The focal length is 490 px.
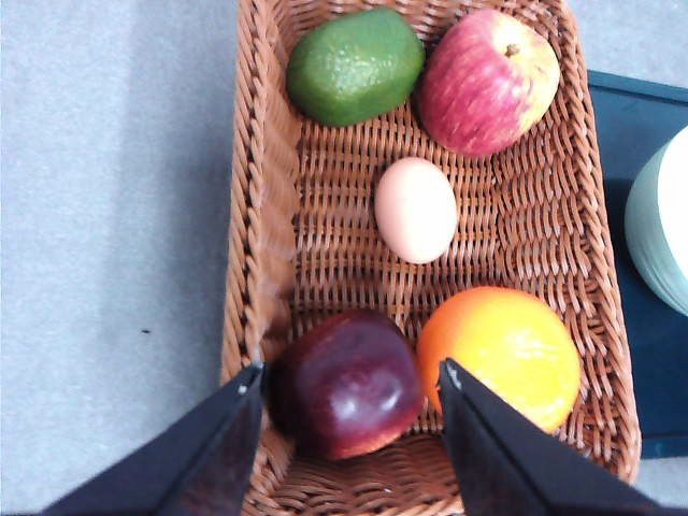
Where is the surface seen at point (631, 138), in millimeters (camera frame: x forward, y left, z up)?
(368, -205, 89)

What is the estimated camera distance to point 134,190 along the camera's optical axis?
10.38 inches

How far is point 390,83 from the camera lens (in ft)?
0.84

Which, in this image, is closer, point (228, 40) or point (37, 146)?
point (37, 146)

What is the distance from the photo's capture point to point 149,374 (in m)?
0.24

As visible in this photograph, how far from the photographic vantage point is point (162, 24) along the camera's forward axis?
0.954 ft

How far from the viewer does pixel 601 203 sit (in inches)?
10.52

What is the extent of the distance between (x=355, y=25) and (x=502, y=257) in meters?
0.16

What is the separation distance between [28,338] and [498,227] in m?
0.26

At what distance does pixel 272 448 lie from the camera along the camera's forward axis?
0.21m

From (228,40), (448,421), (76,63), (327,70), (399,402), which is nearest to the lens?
(448,421)

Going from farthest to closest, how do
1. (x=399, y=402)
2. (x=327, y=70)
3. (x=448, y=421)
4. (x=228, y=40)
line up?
(x=228, y=40), (x=327, y=70), (x=399, y=402), (x=448, y=421)

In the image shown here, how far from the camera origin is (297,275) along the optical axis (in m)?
0.27

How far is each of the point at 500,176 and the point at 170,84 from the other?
20.7cm

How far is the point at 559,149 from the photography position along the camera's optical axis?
0.28 meters

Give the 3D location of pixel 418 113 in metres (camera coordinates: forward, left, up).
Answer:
(0.308, -0.038, 0.091)

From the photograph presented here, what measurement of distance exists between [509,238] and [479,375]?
0.11m

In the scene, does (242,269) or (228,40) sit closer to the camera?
(242,269)

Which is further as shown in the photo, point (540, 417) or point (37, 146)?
point (37, 146)

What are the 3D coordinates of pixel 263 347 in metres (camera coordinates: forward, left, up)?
(0.208, 0.040, -0.039)

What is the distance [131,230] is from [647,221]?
0.30 meters

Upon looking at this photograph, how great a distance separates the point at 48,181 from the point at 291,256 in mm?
130

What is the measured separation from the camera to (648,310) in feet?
1.10
